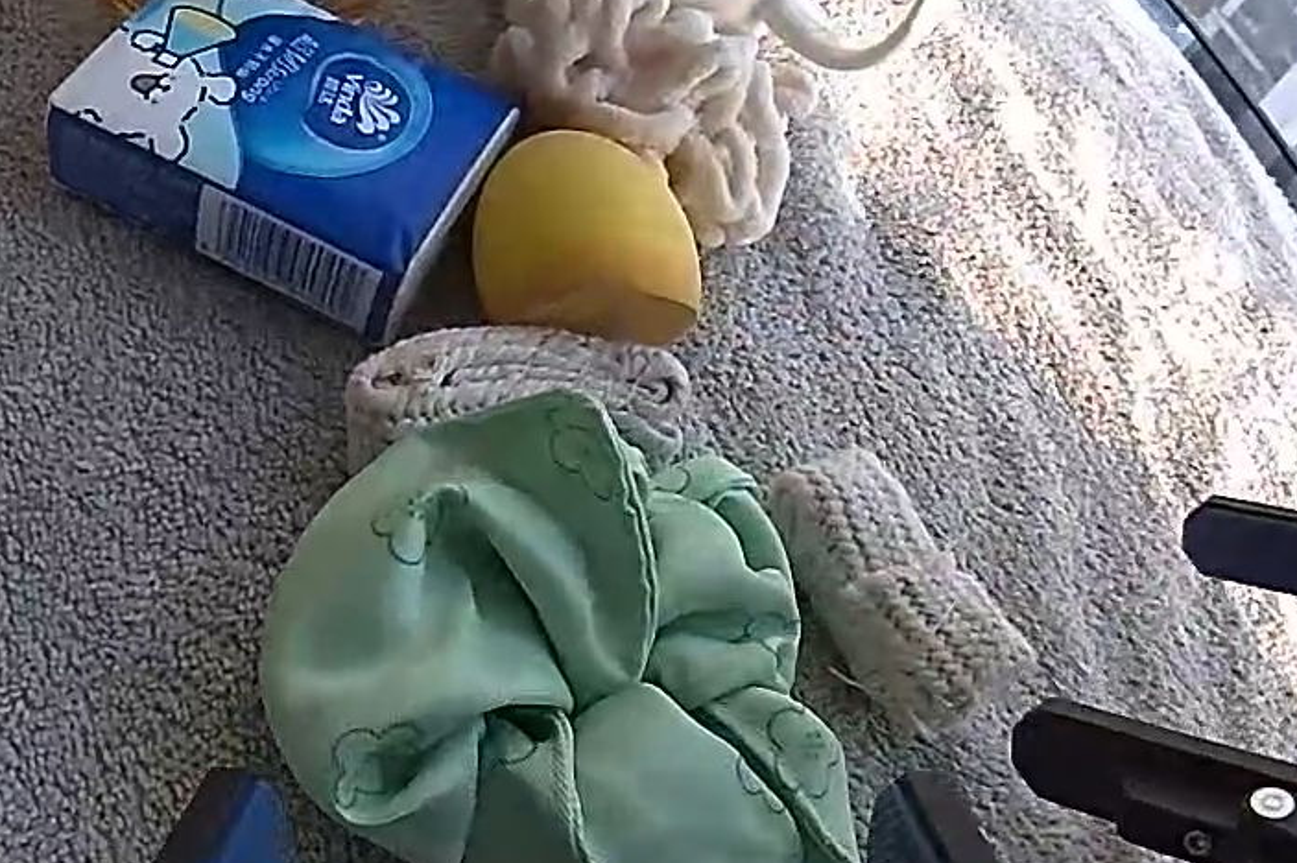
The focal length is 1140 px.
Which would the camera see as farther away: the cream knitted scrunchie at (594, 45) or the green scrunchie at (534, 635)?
cream knitted scrunchie
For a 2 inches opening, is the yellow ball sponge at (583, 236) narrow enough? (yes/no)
Yes.
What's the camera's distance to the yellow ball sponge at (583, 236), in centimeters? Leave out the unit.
18.7
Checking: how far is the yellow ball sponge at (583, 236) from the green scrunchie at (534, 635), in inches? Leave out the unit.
2.9
